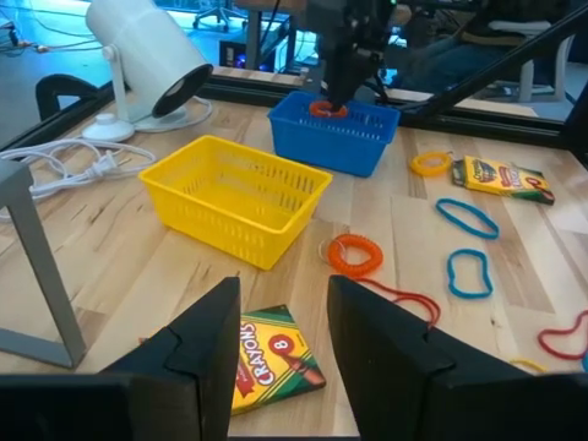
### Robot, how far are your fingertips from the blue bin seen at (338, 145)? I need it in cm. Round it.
40

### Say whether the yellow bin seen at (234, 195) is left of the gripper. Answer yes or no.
yes

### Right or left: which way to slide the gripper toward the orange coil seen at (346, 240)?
right

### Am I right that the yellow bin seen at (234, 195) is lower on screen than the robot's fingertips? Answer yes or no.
no

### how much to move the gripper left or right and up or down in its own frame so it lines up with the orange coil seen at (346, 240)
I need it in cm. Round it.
right: 8 and down: 9

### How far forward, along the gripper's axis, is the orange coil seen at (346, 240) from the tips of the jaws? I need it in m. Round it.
0.27

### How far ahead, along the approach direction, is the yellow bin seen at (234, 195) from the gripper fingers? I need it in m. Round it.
0.33

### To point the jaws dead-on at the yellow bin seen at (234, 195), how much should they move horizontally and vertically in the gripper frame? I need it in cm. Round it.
left: 3 and down: 7

